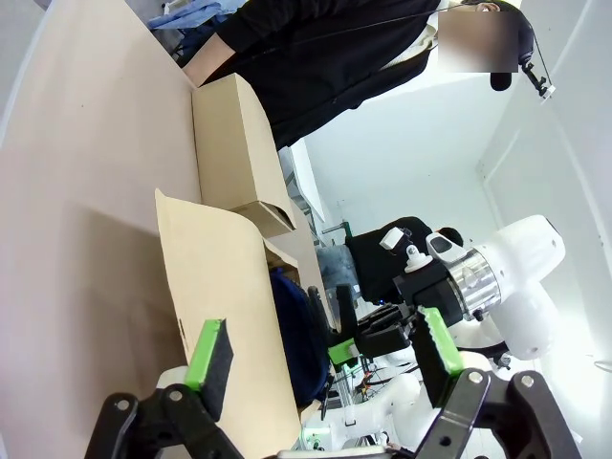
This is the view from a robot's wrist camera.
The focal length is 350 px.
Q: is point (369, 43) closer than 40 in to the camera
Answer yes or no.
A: yes
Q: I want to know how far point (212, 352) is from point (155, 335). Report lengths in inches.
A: 9.1
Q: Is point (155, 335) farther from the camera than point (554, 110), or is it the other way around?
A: point (554, 110)
